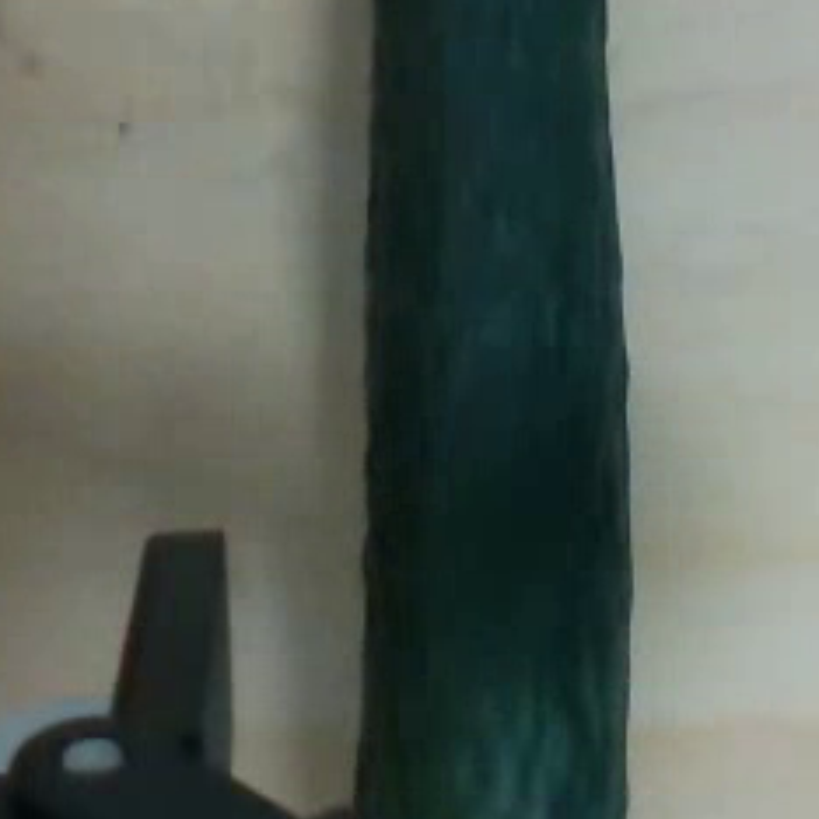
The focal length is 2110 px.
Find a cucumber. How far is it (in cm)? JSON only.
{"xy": [495, 250], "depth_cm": 29.9}
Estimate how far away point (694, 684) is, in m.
0.33
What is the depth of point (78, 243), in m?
0.34
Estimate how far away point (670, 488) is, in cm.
33.4
